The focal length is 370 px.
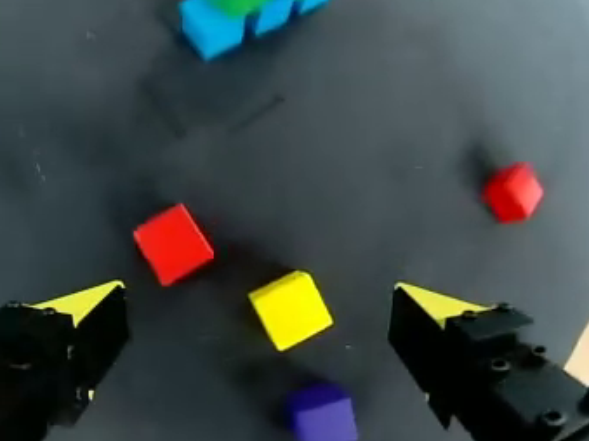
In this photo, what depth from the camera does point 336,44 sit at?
23.8 cm

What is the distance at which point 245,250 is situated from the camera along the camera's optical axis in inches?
8.01

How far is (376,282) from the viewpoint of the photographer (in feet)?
0.714

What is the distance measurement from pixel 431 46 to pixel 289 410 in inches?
11.03

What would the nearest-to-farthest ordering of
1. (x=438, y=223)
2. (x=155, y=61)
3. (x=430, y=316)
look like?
(x=430, y=316)
(x=155, y=61)
(x=438, y=223)

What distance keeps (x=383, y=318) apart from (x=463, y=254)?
73 millimetres

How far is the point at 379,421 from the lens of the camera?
0.677 ft

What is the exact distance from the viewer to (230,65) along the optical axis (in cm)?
21.8

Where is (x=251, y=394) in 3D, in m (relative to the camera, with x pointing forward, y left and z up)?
(0.192, 0.022, -0.101)

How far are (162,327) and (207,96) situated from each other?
14.0 centimetres

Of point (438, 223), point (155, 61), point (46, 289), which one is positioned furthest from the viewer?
point (438, 223)

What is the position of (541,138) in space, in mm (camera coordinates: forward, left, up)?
(274, -228, 63)

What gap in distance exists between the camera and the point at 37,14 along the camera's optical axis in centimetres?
19.0

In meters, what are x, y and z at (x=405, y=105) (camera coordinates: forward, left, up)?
(0.242, -0.080, 0.079)

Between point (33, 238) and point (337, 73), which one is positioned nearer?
point (33, 238)

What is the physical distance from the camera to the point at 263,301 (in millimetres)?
172

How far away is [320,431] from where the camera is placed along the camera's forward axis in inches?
6.64

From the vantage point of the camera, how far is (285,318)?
173 mm

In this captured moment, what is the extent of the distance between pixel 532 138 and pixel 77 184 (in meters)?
0.353

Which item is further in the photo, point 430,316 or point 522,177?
point 522,177

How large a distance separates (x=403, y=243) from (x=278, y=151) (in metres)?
0.098

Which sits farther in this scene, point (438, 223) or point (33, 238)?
point (438, 223)

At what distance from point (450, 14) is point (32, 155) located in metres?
0.354
